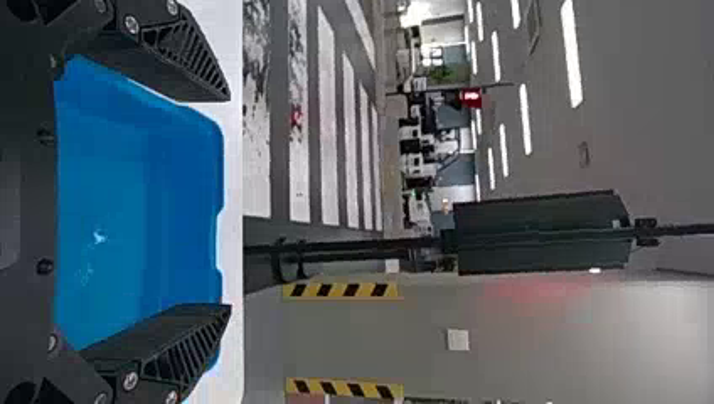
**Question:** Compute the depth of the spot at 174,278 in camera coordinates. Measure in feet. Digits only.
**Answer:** 1.6

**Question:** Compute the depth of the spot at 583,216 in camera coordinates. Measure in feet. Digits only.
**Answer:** 5.0

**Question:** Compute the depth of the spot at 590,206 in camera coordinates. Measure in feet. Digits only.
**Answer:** 5.0

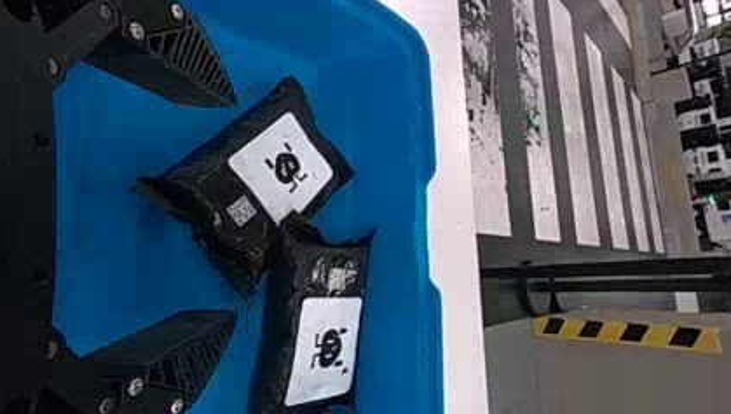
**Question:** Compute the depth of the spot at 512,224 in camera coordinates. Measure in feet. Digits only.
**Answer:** 7.1

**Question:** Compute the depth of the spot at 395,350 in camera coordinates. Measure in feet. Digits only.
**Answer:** 0.9

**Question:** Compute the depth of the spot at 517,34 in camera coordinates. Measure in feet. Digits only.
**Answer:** 8.8

